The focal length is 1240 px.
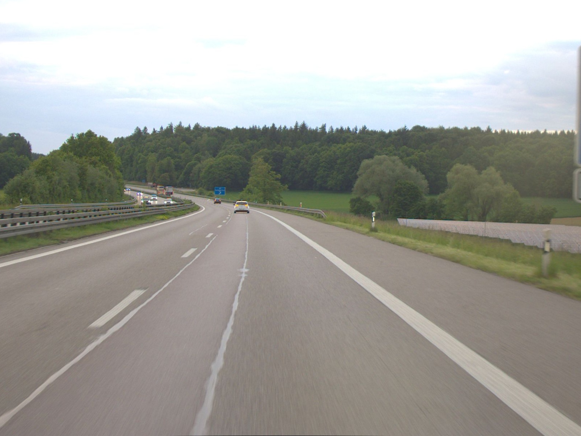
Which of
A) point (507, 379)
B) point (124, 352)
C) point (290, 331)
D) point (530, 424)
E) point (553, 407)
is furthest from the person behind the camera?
point (290, 331)

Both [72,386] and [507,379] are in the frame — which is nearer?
[72,386]

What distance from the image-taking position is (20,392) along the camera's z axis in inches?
379

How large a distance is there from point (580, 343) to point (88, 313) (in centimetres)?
642

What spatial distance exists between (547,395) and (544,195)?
54.5 ft

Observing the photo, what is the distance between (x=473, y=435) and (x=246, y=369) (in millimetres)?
3252

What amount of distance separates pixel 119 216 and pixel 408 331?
5109 cm

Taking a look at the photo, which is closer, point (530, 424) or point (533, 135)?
point (530, 424)

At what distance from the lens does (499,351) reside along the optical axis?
41.1 ft

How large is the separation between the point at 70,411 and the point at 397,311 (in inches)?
342

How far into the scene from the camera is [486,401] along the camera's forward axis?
9.41 meters

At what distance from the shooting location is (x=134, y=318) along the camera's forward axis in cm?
1586

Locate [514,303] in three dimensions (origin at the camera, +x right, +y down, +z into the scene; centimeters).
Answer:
(330, 125, 1840)

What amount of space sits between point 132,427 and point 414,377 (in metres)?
3.19

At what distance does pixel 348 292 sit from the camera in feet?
66.9

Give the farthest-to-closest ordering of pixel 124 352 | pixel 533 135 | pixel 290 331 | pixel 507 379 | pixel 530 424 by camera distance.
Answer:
pixel 533 135
pixel 290 331
pixel 124 352
pixel 507 379
pixel 530 424

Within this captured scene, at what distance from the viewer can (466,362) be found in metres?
11.7

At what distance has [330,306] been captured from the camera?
57.3 feet

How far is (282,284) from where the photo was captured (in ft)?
71.6

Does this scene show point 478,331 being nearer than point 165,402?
No

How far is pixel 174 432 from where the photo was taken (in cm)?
808

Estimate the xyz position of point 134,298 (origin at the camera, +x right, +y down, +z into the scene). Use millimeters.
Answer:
(-2333, 1196, 18615)

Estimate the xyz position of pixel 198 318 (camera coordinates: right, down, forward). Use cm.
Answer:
(-118, 127, 1582)
